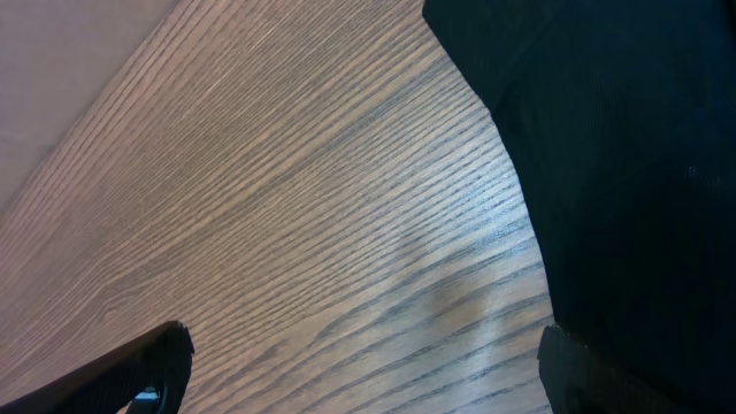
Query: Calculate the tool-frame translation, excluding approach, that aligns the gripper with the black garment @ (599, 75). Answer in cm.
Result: right 9.3, up 5.7
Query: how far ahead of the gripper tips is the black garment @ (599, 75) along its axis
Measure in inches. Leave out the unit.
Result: 3.3
